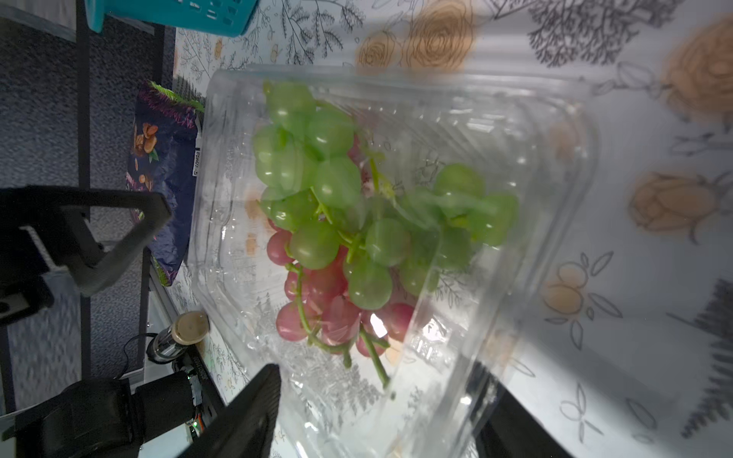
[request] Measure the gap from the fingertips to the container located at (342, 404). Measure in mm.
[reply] 114
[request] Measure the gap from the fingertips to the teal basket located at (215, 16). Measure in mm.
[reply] 305
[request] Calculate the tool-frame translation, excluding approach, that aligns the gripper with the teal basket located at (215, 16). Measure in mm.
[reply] left 143 / up 146
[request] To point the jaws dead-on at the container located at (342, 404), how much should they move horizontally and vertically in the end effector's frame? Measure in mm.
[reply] left 21 / down 100
